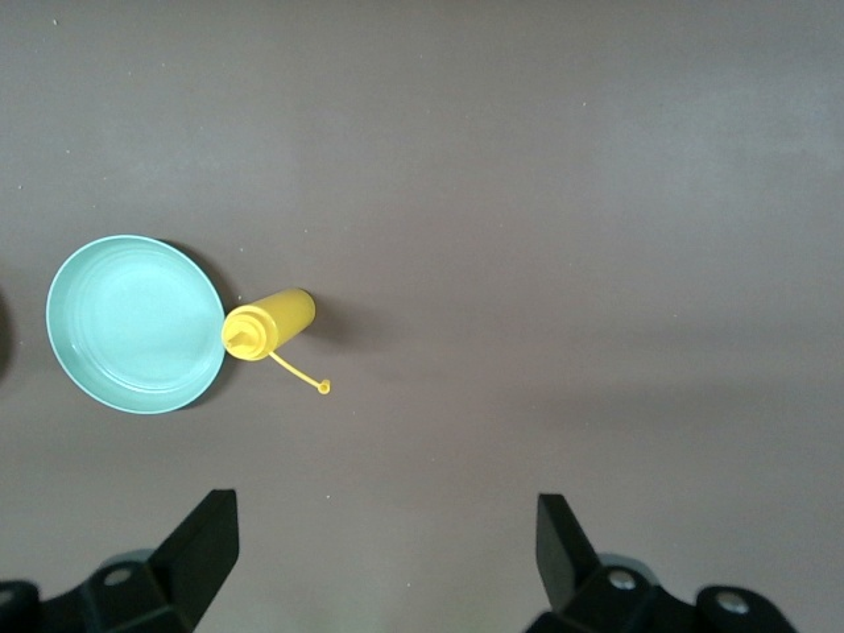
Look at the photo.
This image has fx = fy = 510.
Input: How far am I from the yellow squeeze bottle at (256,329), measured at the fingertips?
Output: 0.290 m
